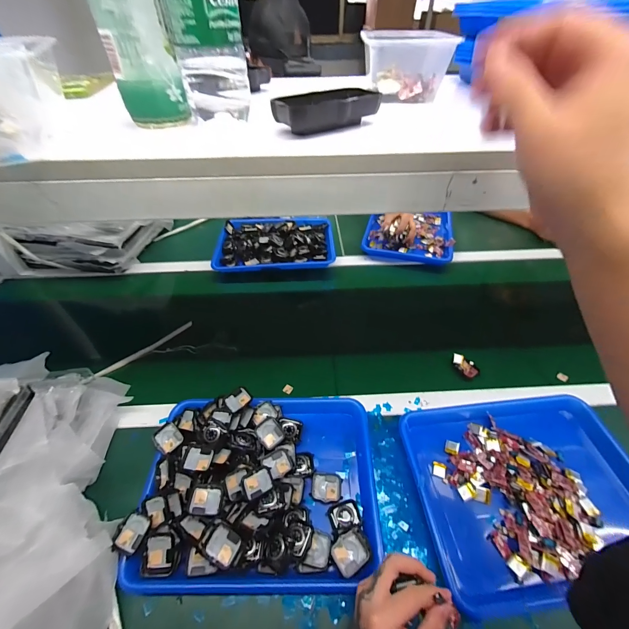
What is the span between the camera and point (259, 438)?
0.469m

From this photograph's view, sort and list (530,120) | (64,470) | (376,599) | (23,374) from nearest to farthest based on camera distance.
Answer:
1. (530,120)
2. (376,599)
3. (64,470)
4. (23,374)

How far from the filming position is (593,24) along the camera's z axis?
6.24 inches

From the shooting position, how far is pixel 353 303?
29.44 inches

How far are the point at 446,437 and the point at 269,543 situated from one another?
312 mm

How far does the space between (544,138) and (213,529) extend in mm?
504

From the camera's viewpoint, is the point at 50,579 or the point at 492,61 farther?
the point at 50,579

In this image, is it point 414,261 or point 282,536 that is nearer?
point 282,536

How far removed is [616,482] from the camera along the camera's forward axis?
0.461m

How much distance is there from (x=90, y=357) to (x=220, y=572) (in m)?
0.809

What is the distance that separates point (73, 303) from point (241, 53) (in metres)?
0.830

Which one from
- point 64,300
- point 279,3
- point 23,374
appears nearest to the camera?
point 23,374

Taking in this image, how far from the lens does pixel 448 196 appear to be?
0.942 ft

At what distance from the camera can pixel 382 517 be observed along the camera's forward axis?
1.378 ft

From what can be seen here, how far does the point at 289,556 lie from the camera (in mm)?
376

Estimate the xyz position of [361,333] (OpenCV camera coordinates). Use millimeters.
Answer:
(114, 46, 724)

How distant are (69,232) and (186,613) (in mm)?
810

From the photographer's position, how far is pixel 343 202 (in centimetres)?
30.2

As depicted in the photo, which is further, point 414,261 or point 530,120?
point 414,261

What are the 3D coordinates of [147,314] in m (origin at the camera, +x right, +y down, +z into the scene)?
(-0.542, 0.001, 0.970)

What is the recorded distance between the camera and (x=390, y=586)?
0.306m

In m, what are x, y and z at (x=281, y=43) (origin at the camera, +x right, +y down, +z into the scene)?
(-0.080, -0.660, 0.727)

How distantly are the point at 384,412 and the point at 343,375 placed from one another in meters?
0.106
